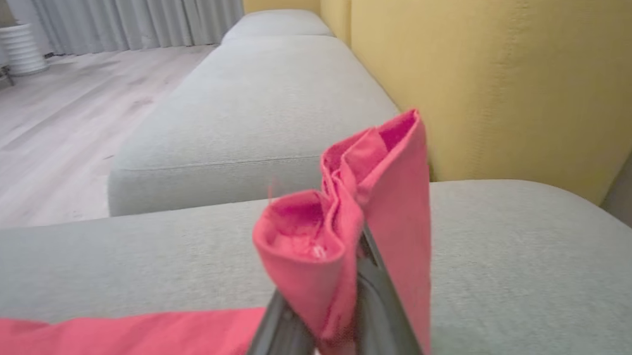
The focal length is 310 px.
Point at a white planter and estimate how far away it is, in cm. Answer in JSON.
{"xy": [27, 61], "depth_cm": 236.6}
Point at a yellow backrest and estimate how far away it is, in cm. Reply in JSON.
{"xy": [522, 38], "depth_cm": 38.3}
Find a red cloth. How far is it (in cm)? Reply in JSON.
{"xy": [168, 354], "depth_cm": 16.8}
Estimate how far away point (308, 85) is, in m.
0.704
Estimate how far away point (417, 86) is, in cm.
62.3
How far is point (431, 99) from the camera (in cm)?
56.7
